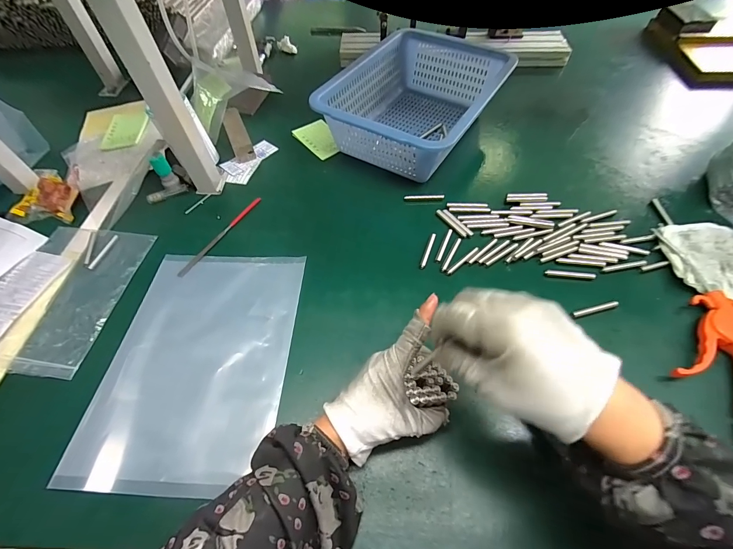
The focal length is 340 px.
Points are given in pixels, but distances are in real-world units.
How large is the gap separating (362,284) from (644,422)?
0.960ft

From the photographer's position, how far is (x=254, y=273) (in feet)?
1.440

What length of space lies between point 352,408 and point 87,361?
0.312m

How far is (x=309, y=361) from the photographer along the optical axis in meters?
0.370

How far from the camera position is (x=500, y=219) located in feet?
1.557

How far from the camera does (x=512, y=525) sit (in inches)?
11.13

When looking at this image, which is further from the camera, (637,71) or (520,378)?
(637,71)

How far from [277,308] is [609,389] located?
0.328 m

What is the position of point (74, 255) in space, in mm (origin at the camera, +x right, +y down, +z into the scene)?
(-402, -26, 463)

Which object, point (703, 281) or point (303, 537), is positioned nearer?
point (303, 537)

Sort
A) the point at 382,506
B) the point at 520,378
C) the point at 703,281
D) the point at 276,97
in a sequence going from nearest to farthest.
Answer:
the point at 520,378, the point at 382,506, the point at 703,281, the point at 276,97

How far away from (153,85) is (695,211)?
772 mm

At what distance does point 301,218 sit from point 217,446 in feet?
1.007

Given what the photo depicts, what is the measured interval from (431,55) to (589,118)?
1.025 ft

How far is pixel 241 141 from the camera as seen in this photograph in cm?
56.0

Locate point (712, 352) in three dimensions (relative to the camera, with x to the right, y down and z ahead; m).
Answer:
(0.353, 0.080, 0.344)

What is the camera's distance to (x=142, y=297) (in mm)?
423

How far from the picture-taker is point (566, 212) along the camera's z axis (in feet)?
1.574

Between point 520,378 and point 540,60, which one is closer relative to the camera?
point 520,378

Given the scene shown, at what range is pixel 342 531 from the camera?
0.267 m

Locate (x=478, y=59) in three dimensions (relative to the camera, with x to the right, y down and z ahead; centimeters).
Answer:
(20.0, -38.2, 59.8)

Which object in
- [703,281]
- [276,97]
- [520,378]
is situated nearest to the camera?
[520,378]

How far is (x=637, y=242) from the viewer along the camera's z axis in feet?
1.475
